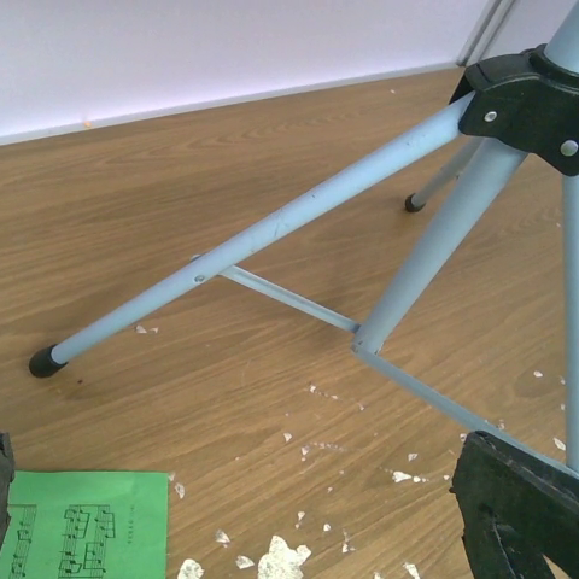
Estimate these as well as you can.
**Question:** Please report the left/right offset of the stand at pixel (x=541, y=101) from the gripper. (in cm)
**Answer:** Right: 11.9 centimetres

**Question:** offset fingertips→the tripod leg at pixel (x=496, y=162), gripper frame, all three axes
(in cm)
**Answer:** Right: 12.3 centimetres; up: 3.4 centimetres; forward: 15.0 centimetres

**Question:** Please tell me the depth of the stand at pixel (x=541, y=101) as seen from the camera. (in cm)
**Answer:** Approx. 17.9 centimetres

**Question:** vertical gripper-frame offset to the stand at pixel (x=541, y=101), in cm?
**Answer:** Up: 6.1 centimetres

